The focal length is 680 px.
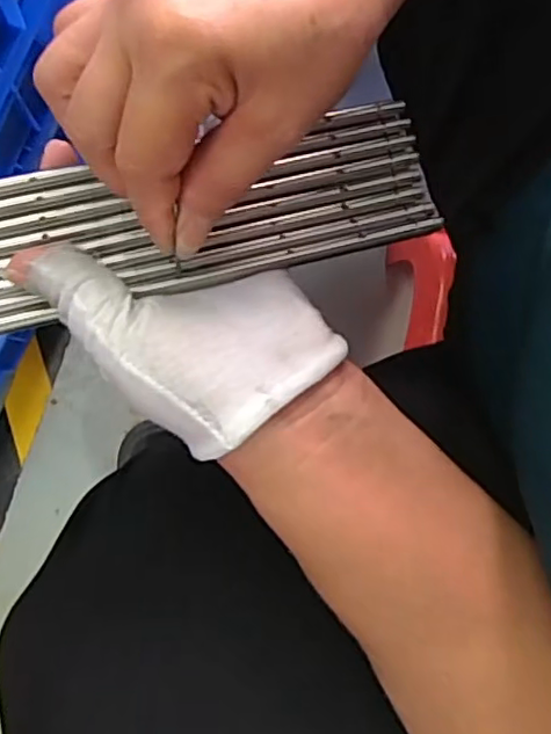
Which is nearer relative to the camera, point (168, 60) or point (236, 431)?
point (168, 60)

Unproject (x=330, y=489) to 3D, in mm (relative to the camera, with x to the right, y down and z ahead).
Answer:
(18, 41, 253)

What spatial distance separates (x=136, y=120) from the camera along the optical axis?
0.201 metres

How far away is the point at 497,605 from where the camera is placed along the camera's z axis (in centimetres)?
26.8

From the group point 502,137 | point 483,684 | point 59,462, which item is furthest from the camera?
point 59,462

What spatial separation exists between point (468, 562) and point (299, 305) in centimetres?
11.0

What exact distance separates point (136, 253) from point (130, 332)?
0.051 metres

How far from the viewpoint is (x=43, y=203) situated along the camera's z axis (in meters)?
0.261

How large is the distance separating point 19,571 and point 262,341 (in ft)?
1.708

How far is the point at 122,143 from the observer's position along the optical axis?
0.684 ft

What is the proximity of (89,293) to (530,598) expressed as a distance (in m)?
0.193

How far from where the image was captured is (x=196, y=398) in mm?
235

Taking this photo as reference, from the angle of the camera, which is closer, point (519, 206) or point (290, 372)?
point (290, 372)

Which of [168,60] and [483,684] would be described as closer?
[168,60]

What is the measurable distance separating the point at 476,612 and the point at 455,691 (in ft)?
0.099

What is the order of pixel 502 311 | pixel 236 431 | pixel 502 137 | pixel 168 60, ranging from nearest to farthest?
1. pixel 168 60
2. pixel 236 431
3. pixel 502 311
4. pixel 502 137

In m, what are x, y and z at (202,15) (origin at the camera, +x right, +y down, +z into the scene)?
(-0.022, -0.106, 0.189)

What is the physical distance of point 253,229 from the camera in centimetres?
28.3

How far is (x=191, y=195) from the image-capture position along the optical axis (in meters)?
0.233

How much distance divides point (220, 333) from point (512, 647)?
0.148m

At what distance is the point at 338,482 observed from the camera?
25.5 cm

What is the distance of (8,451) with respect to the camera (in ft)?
2.224

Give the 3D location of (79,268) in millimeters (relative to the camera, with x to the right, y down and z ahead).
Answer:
(-72, -37, 240)
